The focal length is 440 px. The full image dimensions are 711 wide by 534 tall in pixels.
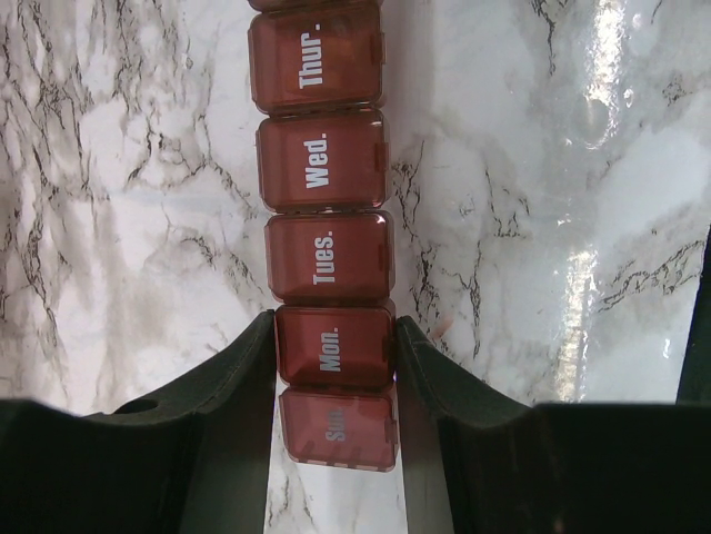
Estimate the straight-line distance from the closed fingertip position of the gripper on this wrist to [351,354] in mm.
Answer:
15

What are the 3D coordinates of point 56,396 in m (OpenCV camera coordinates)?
(-0.167, 0.069, 0.238)

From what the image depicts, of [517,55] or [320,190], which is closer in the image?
[320,190]

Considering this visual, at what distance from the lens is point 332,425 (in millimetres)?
141

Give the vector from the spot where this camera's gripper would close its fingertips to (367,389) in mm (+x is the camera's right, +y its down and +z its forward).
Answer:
(9, 19, -11)

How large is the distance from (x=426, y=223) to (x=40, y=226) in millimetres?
200

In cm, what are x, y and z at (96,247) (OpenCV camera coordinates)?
(-13.3, -1.3, 21.9)

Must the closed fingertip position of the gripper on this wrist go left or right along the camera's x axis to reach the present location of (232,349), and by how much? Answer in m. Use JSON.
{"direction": "left", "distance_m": 0.026}

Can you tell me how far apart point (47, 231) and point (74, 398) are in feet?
0.298

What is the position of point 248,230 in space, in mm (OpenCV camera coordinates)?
(-50, -19, 198)

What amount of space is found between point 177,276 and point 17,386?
5.01 inches

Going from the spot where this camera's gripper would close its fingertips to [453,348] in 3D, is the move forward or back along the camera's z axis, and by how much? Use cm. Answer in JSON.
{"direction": "forward", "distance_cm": 3.3}

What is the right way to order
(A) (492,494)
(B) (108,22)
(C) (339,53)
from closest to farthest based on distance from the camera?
1. (A) (492,494)
2. (C) (339,53)
3. (B) (108,22)

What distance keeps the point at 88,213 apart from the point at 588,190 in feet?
0.752

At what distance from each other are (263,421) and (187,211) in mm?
122

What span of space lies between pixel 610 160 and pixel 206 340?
0.623 ft

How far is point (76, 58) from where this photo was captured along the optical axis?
208mm

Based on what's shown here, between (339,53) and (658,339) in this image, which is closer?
(339,53)

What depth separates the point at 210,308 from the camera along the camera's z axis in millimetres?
207

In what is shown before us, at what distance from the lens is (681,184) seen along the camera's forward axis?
15.5 centimetres

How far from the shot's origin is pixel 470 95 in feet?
0.552

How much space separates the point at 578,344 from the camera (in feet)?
0.558

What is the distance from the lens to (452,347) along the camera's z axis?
0.182 metres

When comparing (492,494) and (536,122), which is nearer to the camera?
(492,494)

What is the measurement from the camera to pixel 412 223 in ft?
0.590

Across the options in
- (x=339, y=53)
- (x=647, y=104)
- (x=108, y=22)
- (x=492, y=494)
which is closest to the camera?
(x=492, y=494)

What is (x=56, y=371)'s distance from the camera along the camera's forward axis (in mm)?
235
